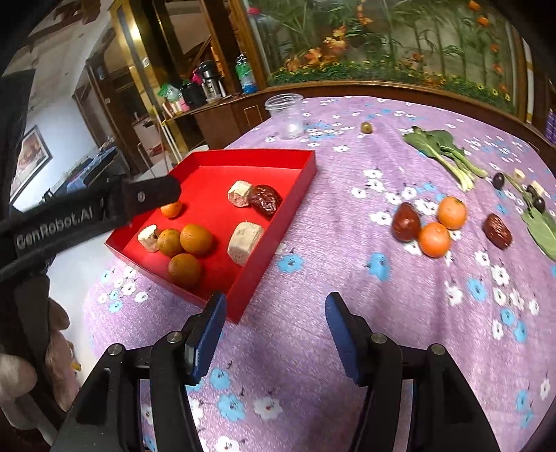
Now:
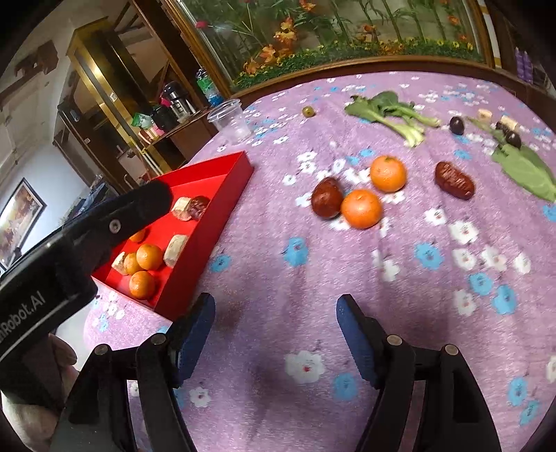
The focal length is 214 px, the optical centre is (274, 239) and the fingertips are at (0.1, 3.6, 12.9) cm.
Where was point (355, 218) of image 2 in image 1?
[433, 248]
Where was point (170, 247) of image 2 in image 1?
[238, 234]
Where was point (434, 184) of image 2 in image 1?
[481, 230]
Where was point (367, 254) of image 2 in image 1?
[436, 280]
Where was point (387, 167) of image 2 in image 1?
[456, 208]
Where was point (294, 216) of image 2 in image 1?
[372, 232]
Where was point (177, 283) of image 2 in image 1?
[248, 278]
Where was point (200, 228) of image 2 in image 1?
[274, 222]
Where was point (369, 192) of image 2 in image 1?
[445, 228]
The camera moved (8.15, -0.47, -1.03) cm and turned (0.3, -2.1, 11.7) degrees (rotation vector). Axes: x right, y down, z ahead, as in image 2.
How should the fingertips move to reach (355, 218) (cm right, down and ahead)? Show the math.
Same point in image 1: (433, 248)
Lens distortion: too large to triangulate
Depth ≈ 15.8 cm
Right of the camera ≈ 6.3 cm
Down from the camera ≈ -1.6 cm
Offset = (right, down, depth) - fingertips = (6.3, -1.6, 15.8) - (0.1, 3.6, 12.9) = (6.2, -5.2, 2.9) cm
Would the fingertips close on that exact spot? no
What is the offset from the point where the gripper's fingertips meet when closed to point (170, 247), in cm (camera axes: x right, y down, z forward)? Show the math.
Same point in image 1: (238, 234)
Lens distortion: too large to triangulate
Depth ≈ 20.1 cm
Right of the camera ≈ -10.8 cm
Down from the camera ≈ 0.8 cm
Offset = (right, down, depth) - fingertips = (-10.8, 0.8, 20.1) - (0.1, 3.6, 12.9) = (-10.9, -2.8, 7.2) cm
Would the fingertips close on that exact spot? no
